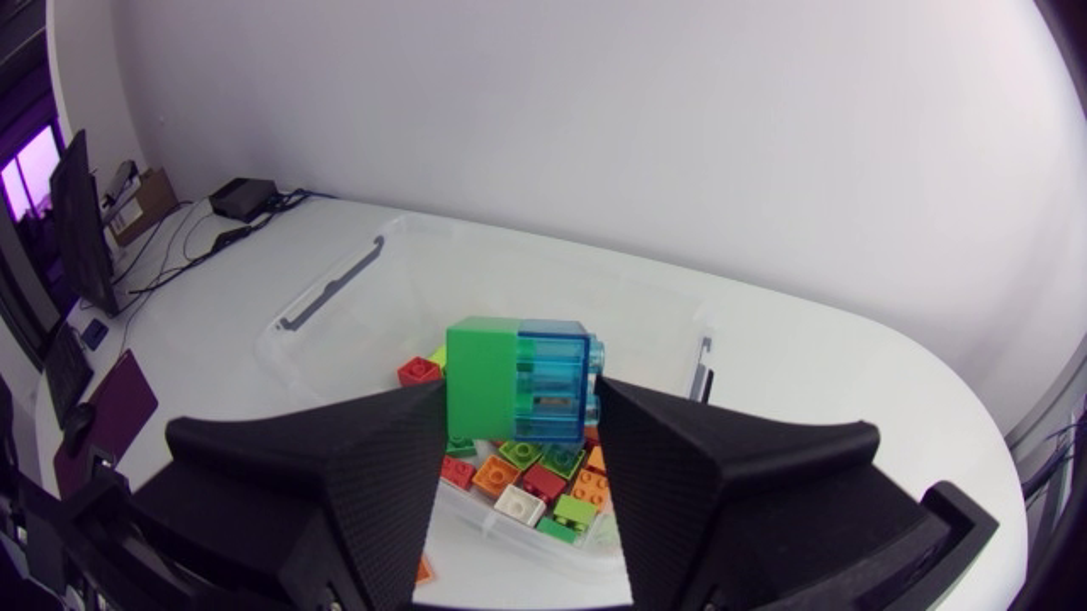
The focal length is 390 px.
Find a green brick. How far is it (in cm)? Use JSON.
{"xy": [481, 338], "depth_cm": 11.8}
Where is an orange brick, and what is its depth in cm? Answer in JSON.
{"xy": [496, 474], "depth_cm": 30.6}
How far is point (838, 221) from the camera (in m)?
0.398
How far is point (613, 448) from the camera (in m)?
0.102
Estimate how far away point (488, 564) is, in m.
0.262
